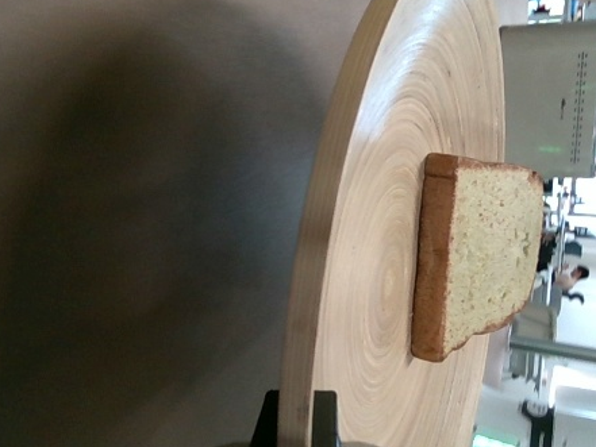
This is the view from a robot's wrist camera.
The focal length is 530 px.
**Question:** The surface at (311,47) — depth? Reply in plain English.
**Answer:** About 0.310 m from the camera.

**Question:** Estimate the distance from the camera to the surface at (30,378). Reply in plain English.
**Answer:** 0.167 m or so.

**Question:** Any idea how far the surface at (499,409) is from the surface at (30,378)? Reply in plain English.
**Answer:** Straight line: 0.933 m.

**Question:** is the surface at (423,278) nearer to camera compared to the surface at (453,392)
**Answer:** Yes

